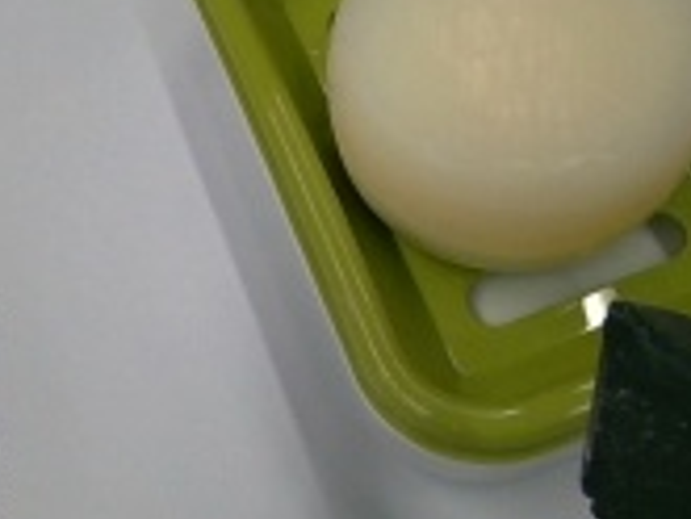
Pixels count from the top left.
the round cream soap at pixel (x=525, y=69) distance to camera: 15.0 centimeters
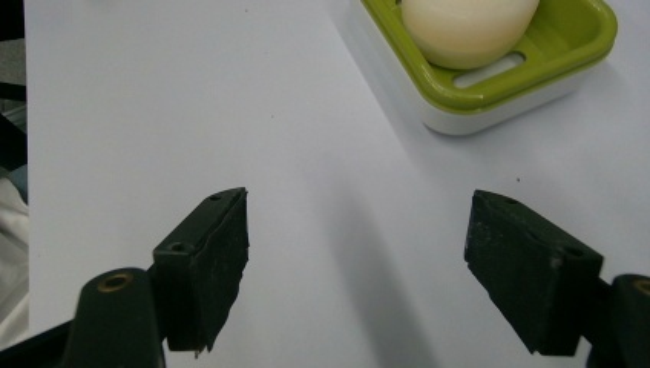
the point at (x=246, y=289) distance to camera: 16.7 centimeters
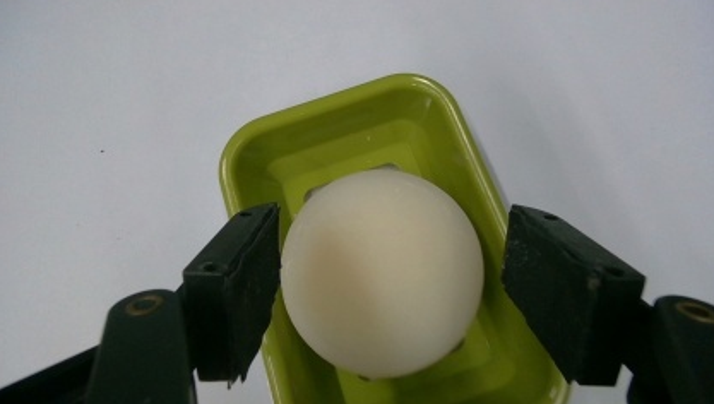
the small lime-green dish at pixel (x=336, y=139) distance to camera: 15.4 centimeters
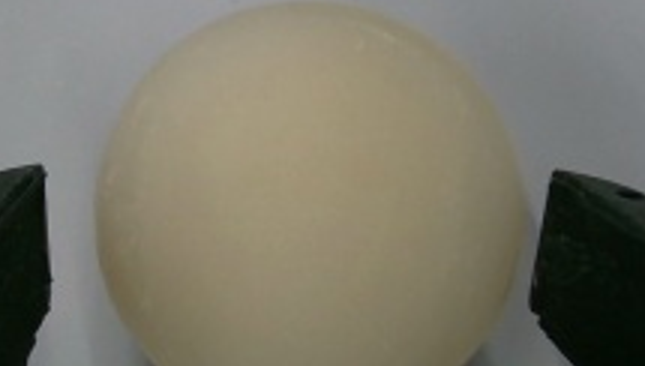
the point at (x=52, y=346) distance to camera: 12.5 centimeters
